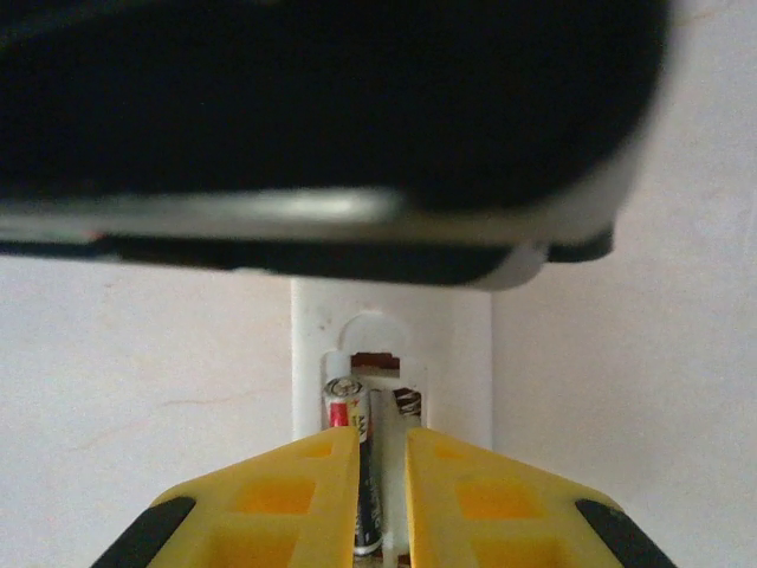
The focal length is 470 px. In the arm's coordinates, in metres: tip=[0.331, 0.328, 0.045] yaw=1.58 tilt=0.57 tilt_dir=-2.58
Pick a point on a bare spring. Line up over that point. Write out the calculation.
Bare spring: pixel (408, 405)
Spot straight below the gripper: (398, 434)
Error right in the image ≈ 0.003 m
Error up in the image ≈ 0.007 m
Image right, in the arm's axes = (cos(yaw), sin(yaw)) = (cos(1.58), sin(1.58)) = (-0.009, 1.000)
Image up, in the arm's axes = (-sin(yaw), cos(yaw)) = (-1.000, -0.009)
Move = error right × image right + error up × image up = 0.003 × (-0.009, 1.000) + 0.007 × (-1.000, -0.009) = (-0.007, 0.003) m
Target = tip + move = (0.331, 0.328) + (-0.007, 0.003) = (0.324, 0.331) m
Length of the move = √((-0.007)² + 0.003²) = 0.008 m
Lined up to begin with (within 0.02 m)? 0.008 < 0.02, so yes
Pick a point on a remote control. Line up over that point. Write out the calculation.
Remote control: pixel (467, 343)
Spot straight below the gripper: (398, 434)
Error right in the image ≈ 0.015 m
Error up in the image ≈ 0.021 m
Image right, in the arm's axes = (cos(yaw), sin(yaw)) = (cos(1.58), sin(1.58)) = (-0.009, 1.000)
Image up, in the arm's axes = (-sin(yaw), cos(yaw)) = (-1.000, -0.009)
Move = error right × image right + error up × image up = 0.015 × (-0.009, 1.000) + 0.021 × (-1.000, -0.009) = (-0.021, 0.015) m
Target = tip + move = (0.331, 0.328) + (-0.021, 0.015) = (0.310, 0.343) m
Length of the move = √((-0.021)² + 0.015²) = 0.026 m
Lined up to begin with (within 0.02 m)? 0.026 ≥ 0.02, so no
